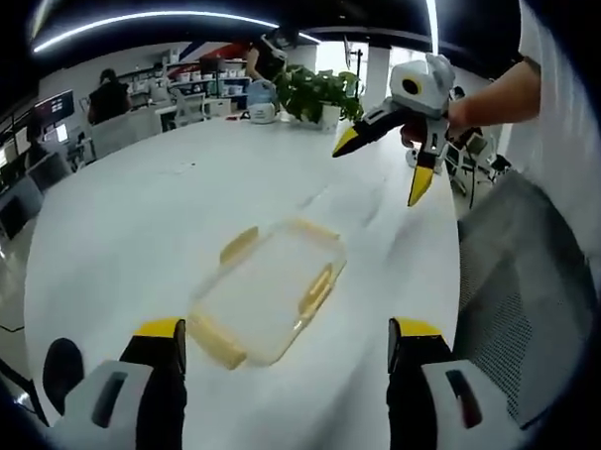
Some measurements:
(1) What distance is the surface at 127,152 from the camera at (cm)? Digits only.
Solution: 59.6
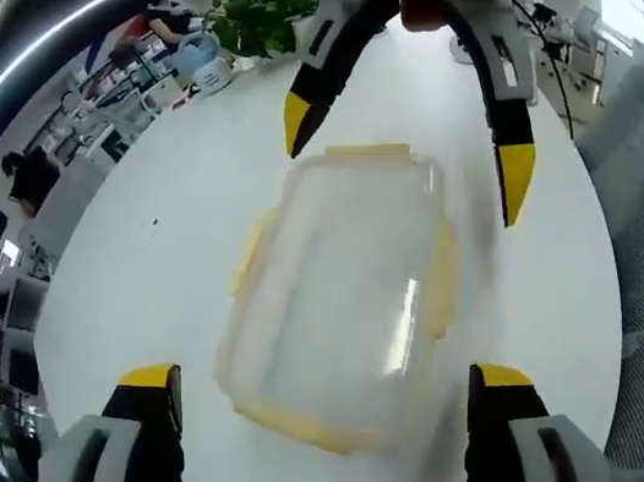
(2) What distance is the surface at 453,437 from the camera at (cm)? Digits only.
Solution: 11.6
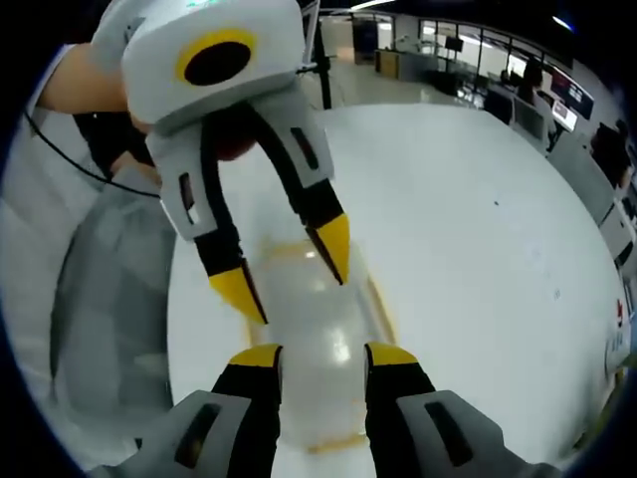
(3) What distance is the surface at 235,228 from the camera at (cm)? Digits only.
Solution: 11.0
